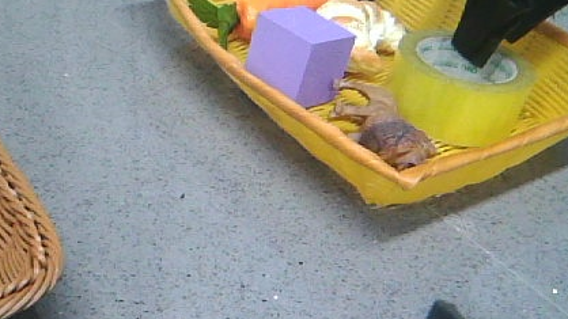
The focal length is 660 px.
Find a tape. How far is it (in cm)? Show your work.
Pixel: (466, 105)
Edge pixels: (393, 73), (521, 109)
Apparent span = sqrt((521 - 393)^2 + (109 - 73)^2) = 133 px
True span ≈ 10.3 cm
Distance from the camera = focal length * true span / apparent span = 660 * 10.3 / 133 = 51.1 cm
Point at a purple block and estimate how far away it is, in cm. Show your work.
Pixel: (300, 50)
Edge pixels: (255, 29), (341, 77)
Apparent span = sqrt((341 - 255)^2 + (77 - 29)^2) = 98 px
True span ≈ 8.2 cm
Distance from the camera = focal length * true span / apparent span = 660 * 8.2 / 98 = 55.2 cm
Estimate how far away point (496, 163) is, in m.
0.49
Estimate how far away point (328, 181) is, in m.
0.49
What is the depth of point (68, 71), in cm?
58.5
